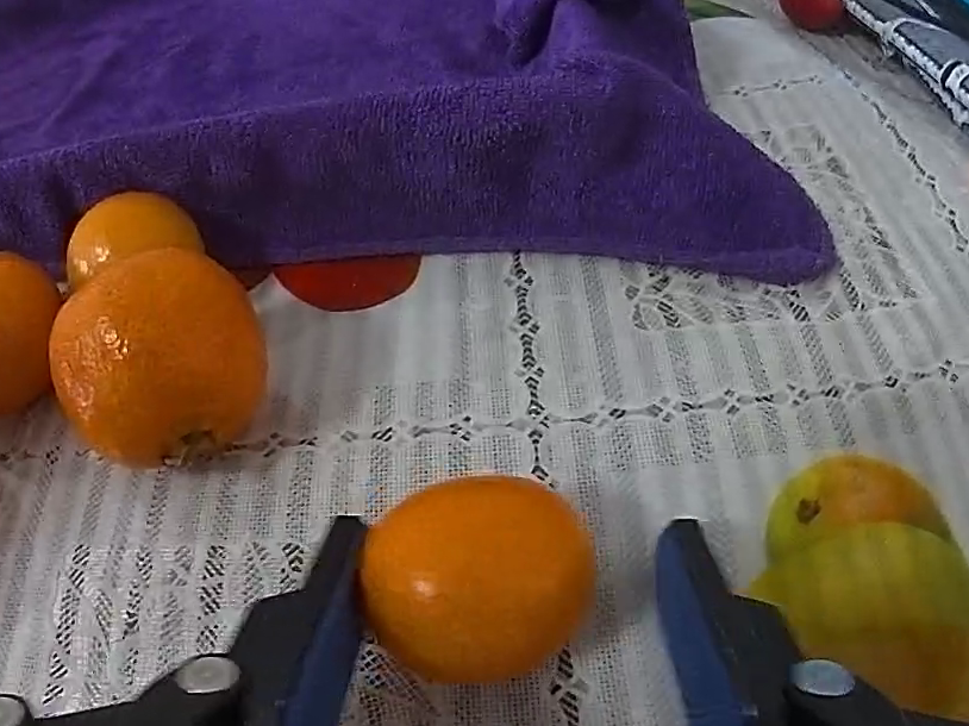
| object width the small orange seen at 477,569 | 0.03 metres |
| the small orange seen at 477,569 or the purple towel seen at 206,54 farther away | The purple towel |
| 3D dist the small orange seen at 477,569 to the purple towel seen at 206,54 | 0.24 metres |
